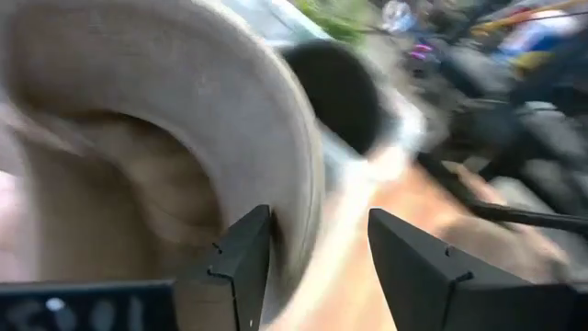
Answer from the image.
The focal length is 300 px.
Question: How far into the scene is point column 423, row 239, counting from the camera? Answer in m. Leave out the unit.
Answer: 0.079

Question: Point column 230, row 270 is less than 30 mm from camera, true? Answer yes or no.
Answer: No

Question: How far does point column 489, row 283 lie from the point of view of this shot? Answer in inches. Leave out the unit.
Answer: 2.3

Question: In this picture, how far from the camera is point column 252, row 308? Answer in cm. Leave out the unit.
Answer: 7.9

